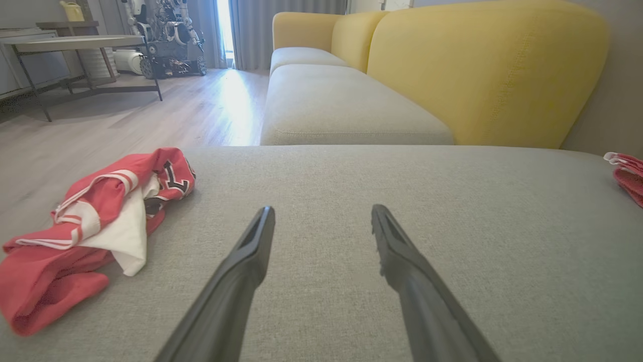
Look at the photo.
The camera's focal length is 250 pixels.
<question>Please verify whether the lens is less than 10in from point x=324, y=131.
A) No B) Yes</question>
<answer>A)</answer>
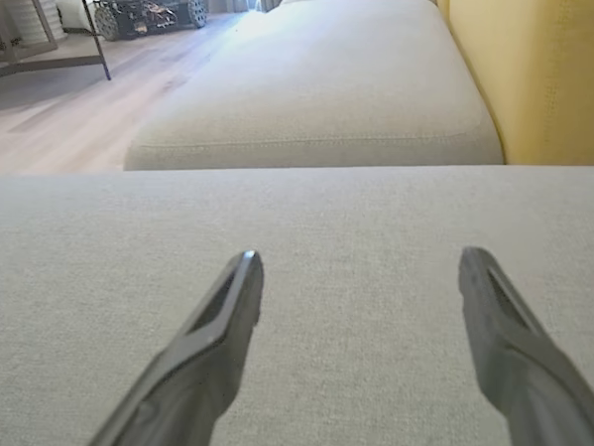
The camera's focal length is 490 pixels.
<question>Please verify whether the lens is less than 100in from point x=224, y=7.
A) No B) Yes</question>
<answer>A)</answer>
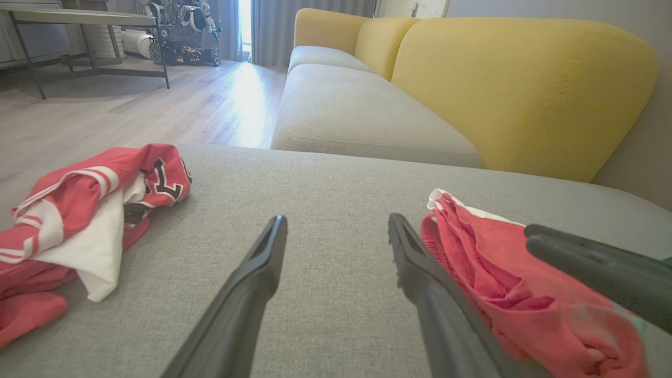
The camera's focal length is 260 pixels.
<question>Please verify whether the lens is less than 40in from point x=68, y=14.
A) Yes B) No</question>
<answer>B)</answer>
